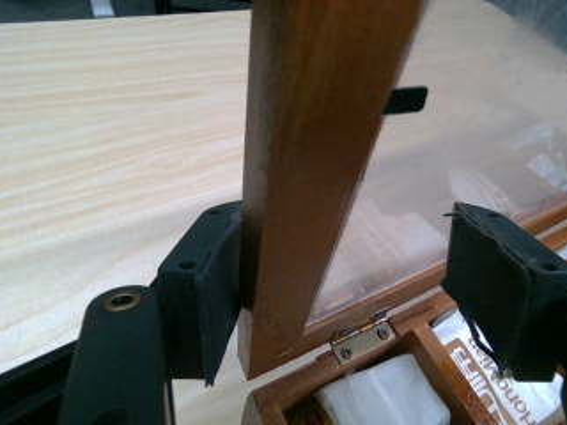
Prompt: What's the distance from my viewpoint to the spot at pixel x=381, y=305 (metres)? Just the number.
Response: 0.135

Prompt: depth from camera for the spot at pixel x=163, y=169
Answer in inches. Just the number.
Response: 9.3

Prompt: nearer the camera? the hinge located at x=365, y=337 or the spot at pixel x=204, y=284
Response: spot at pixel x=204, y=284

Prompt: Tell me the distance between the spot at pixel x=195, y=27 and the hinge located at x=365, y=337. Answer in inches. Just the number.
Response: 12.3

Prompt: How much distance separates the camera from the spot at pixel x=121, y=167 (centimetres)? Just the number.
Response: 23.2

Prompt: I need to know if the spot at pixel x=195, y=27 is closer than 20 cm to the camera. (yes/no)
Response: No.

